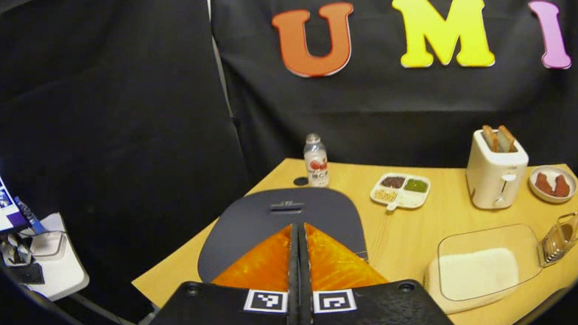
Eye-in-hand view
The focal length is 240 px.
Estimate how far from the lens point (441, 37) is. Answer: about 0.496 m
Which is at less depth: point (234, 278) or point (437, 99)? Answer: point (234, 278)
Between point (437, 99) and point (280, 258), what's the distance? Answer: about 0.704 m
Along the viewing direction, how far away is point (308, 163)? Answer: about 0.591 m
